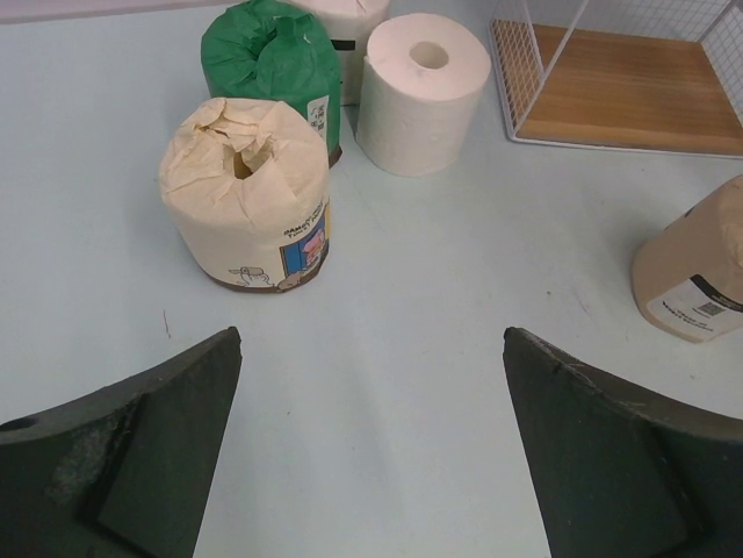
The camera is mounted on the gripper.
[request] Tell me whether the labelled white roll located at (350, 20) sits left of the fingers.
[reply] Yes.
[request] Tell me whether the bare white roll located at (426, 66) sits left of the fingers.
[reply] No.
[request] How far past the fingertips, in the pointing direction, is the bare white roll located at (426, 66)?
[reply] Approx. 33.3 cm.
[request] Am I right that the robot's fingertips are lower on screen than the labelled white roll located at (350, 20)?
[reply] Yes.
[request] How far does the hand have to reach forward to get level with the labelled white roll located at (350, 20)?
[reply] Approx. 34.9 cm.
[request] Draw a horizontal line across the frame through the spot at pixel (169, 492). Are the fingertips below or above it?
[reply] Above.
